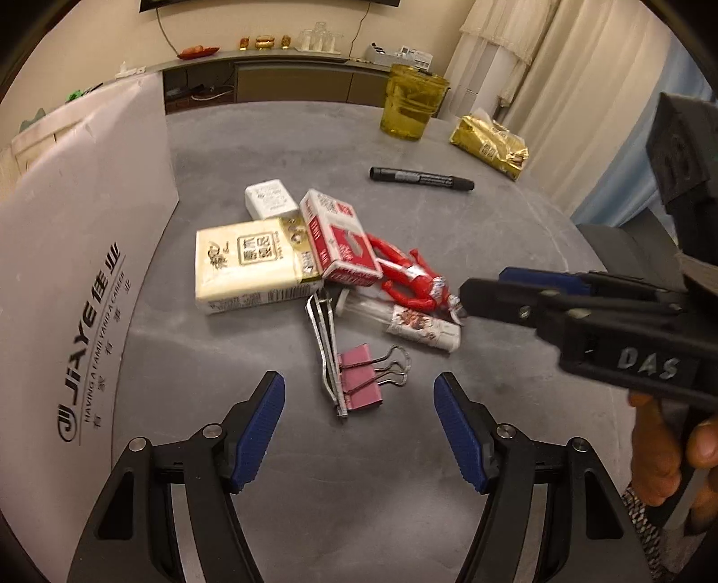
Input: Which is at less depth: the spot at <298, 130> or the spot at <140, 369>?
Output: The spot at <140, 369>.
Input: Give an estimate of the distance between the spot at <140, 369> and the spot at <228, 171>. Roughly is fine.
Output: 20 centimeters.
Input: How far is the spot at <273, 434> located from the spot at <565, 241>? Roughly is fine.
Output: 44 centimeters.
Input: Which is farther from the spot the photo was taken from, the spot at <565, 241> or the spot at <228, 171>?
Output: The spot at <565, 241>.
